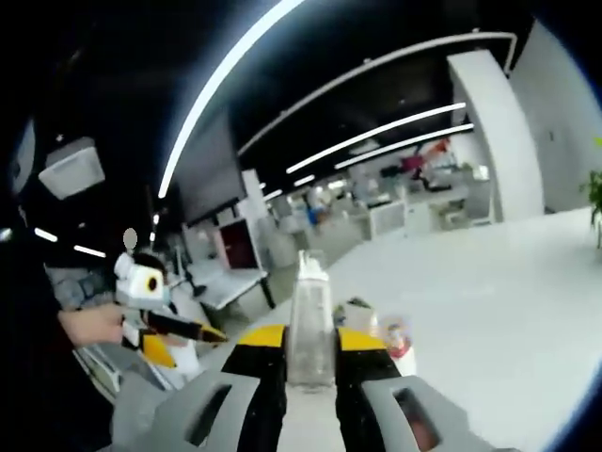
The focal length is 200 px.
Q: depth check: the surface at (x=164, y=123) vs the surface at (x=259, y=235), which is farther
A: The surface at (x=259, y=235)
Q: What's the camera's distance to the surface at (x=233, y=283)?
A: 76.0 cm
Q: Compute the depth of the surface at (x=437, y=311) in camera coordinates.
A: 40.2 cm
